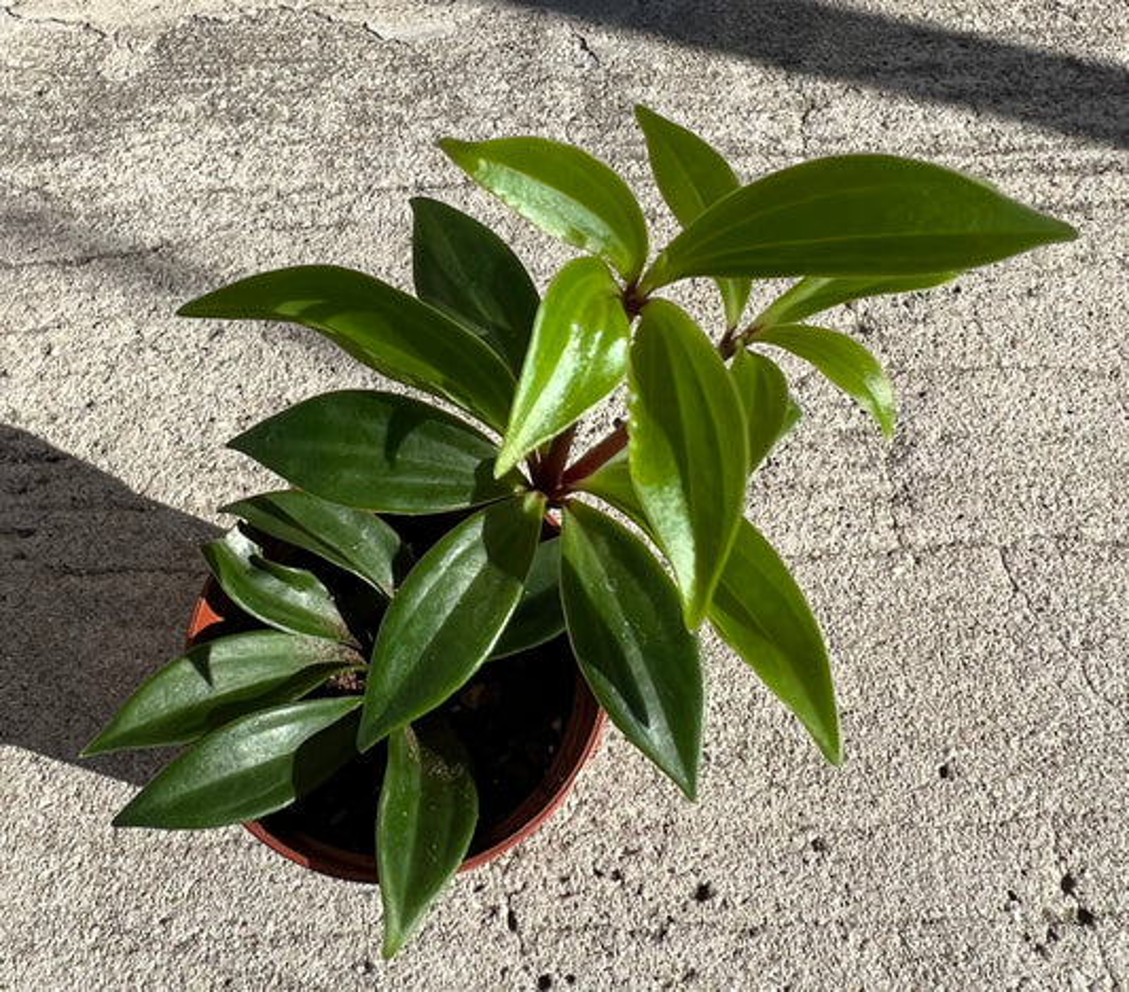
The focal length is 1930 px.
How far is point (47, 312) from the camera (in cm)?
67.1
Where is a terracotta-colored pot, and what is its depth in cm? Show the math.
Location: (481, 846)
Opposite edges: (189, 643), (562, 795)
Size in pixels = sqrt((562 - 189)**2 + (795 - 643)**2) = 403 px
Actual size ~ 10.8 cm
Distance = focal length * actual size / size in pixels = 1930 * 10.8 / 403 = 51.7 cm
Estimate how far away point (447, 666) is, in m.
0.444
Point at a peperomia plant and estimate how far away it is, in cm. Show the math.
Location: (536, 473)
Opposite edges: (121, 821), (909, 160)
Size in pixels = sqrt((909 - 121)**2 + (821 - 160)**2) = 1029 px
Actual size ~ 24.1 cm
Distance = focal length * actual size / size in pixels = 1930 * 24.1 / 1029 = 45.2 cm
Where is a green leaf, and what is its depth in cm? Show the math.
Location: (856, 223)
Opposite edges: (666, 249), (1068, 227)
Size in pixels = sqrt((1068 - 666)**2 + (249 - 227)**2) = 403 px
Actual size ~ 8.3 cm
Distance = focal length * actual size / size in pixels = 1930 * 8.3 / 403 = 39.7 cm
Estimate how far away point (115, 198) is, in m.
0.702
